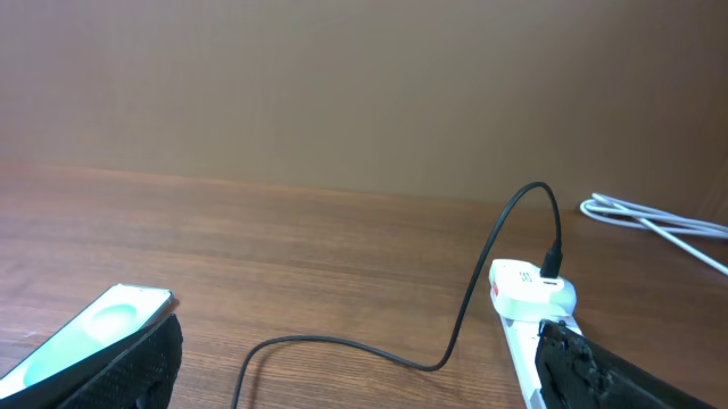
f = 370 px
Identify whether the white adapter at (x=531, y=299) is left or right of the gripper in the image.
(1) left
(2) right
2

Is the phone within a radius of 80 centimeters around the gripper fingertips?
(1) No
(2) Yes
2

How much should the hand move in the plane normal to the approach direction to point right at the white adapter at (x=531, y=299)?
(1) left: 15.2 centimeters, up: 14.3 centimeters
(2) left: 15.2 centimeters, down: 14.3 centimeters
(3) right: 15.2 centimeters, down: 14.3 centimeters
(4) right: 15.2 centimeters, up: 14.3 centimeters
3

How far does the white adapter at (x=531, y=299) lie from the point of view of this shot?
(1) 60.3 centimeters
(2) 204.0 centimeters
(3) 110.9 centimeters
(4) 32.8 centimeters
4

